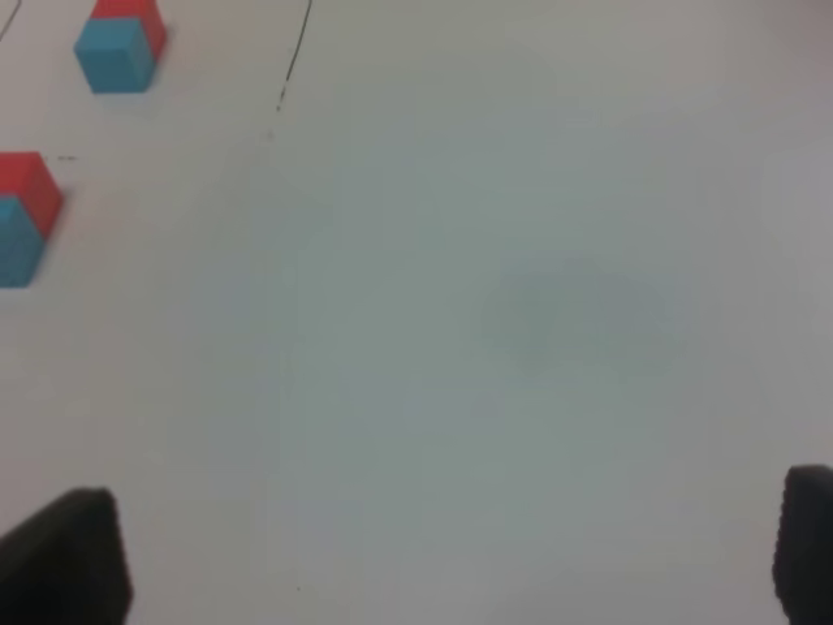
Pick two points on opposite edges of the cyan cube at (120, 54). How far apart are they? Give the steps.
Real span ~ 5.8 cm
Edge pixels: (77, 56), (151, 54)
Span in the image = sqrt((151 - 77)**2 + (56 - 54)**2) = 74 px
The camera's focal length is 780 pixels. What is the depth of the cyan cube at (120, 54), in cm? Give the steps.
Distance from the camera = focal length * real span / span in the image = 780 * 5.8 / 74 = 61.1 cm
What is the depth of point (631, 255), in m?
0.497
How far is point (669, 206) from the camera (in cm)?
52.2
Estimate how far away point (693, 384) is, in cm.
43.3
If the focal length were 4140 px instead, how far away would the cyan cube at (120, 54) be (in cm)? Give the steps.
Distance from the camera = focal length * real span / span in the image = 4140 * 5.8 / 74 = 324.5 cm
